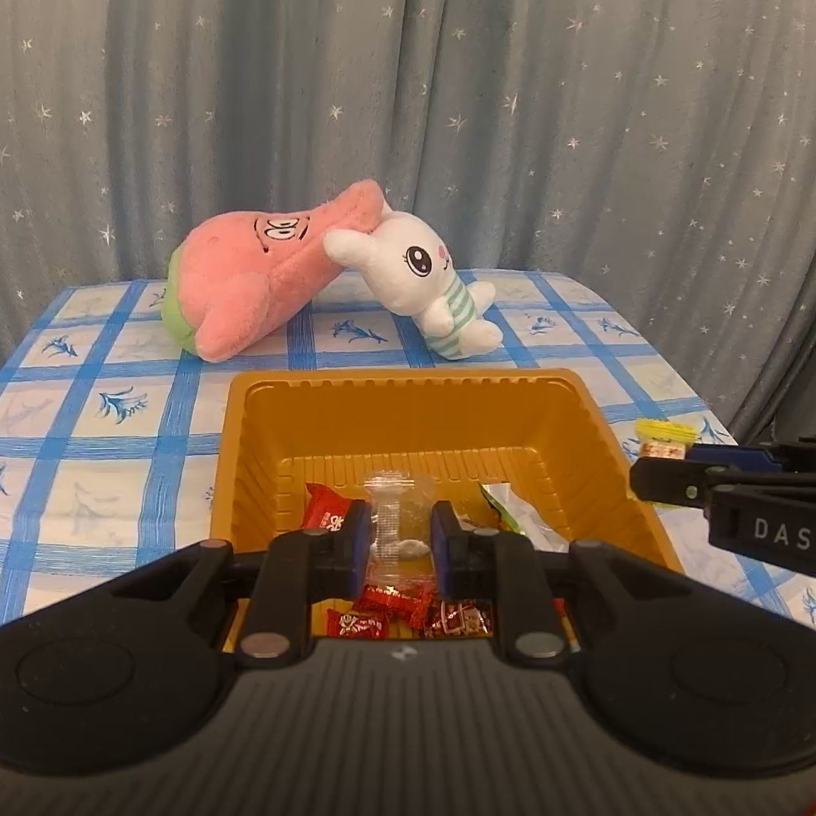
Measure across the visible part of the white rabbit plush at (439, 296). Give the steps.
Physical size ~ 15.9 cm
Edge pixels: (369, 233), (497, 347)
Size in the image = sqrt((497 - 369)**2 + (347 - 233)**2) = 171 px
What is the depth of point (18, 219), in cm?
48.1
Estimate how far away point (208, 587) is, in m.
0.076
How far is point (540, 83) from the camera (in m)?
0.565
